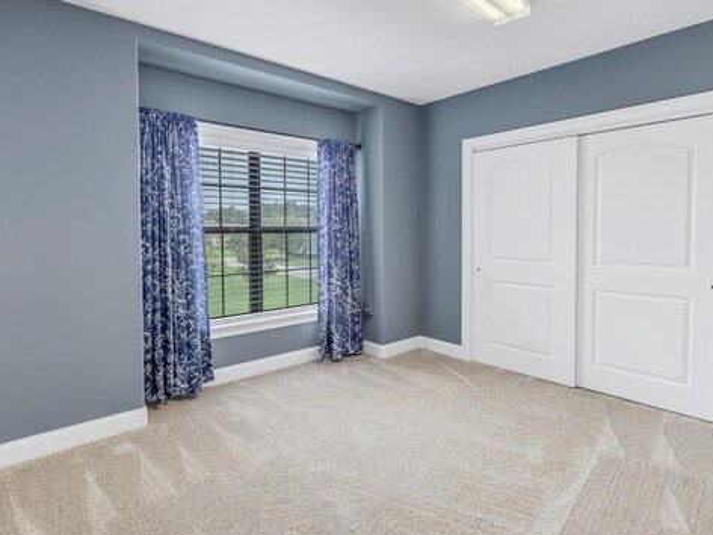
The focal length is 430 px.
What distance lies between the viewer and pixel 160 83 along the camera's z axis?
305 centimetres

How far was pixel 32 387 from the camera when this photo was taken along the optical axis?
232cm

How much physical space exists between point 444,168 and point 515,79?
1003mm

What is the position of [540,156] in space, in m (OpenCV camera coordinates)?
(1.52, -0.93, 3.62)

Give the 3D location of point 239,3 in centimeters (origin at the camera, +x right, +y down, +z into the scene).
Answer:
(-66, -148, 232)

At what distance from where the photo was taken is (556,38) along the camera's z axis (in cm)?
289

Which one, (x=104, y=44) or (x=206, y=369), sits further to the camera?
(x=206, y=369)

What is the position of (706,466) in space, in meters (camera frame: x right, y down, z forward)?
(1.84, 1.04, 2.40)

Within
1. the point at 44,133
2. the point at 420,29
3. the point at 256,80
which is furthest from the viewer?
the point at 256,80

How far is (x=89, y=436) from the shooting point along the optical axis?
2.52 metres

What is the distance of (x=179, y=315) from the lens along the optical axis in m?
3.14

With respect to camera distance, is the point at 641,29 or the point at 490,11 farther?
the point at 641,29

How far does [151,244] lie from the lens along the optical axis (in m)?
3.00

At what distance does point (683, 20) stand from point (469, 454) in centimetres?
295

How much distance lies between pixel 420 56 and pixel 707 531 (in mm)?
3099

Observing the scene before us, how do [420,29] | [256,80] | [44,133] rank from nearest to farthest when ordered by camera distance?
[44,133] → [420,29] → [256,80]

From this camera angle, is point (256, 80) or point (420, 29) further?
point (256, 80)

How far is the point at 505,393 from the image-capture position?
11.2ft

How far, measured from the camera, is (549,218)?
361 cm

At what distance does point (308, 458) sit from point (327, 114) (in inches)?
121

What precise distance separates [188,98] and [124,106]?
2.38ft

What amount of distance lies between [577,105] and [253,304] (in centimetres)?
308

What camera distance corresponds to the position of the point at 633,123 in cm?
307
